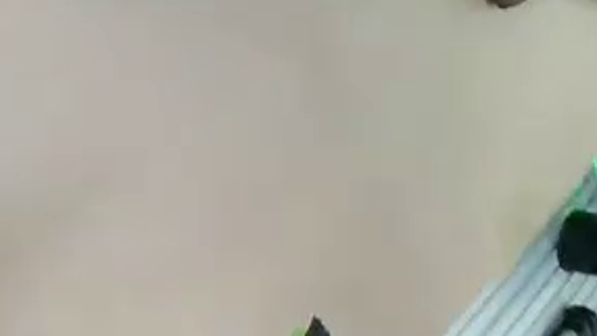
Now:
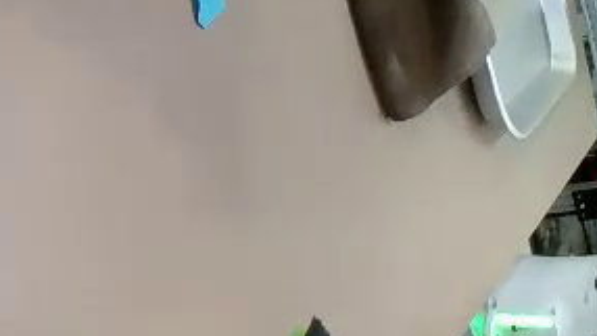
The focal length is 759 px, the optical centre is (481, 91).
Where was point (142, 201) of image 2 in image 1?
[231, 132]
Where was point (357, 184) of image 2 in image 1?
[456, 74]
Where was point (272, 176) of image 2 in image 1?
[363, 84]
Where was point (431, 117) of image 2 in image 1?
out of view
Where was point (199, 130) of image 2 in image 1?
[287, 57]
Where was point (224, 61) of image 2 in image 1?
out of view
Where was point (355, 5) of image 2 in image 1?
out of view
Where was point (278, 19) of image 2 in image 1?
out of view
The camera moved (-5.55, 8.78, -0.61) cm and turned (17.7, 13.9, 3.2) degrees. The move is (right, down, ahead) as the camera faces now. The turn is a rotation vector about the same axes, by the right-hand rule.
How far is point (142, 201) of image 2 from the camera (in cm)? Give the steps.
Same point in image 1: (231, 132)
Lens distortion: too large to triangulate
Depth ≈ 31.2 cm
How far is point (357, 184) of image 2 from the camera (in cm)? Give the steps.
Same point in image 1: (456, 74)
Lens distortion: small
Corrected for the turn = (456, 74) rotated by (-17.7, -13.9, -3.2) degrees = (266, 327)
Parallax in y = 327 - 184 = 143 px
Pixels from centre = 327 - 91 = 236 px
Depth = (focal length * move down - pixels from centre * move ahead) / parallax = (759 * 8.78 - 236 * (-0.61)) / 143 = (6664.02 - (-143.96)) / 143 = 6807.98 / 143 = 47.6 cm
